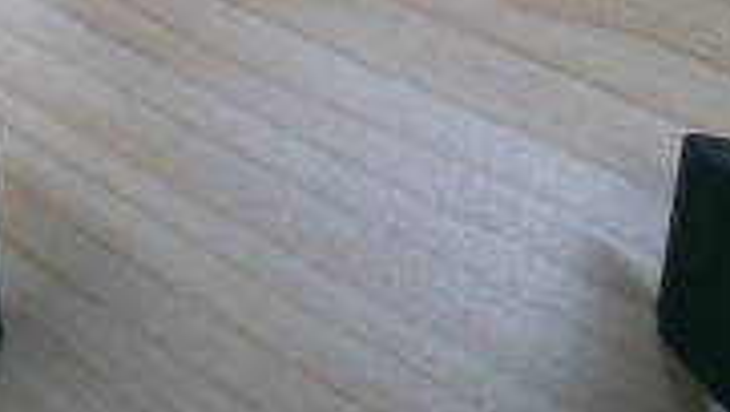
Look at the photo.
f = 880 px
Q1. How far are the surface at (594, 208) and the surface at (389, 232) from each other in cm? No need to be exact. Don't use digits.
A1. three centimetres

Q2. How far are the surface at (635, 236) and the surface at (377, 313) from each other in cm? No need to be exact. Don't use digits.
A2. three centimetres

Q3. How far are the surface at (409, 195) and the surface at (643, 22) from each other in cm? No need to be exact. Don't use digits.
A3. four centimetres

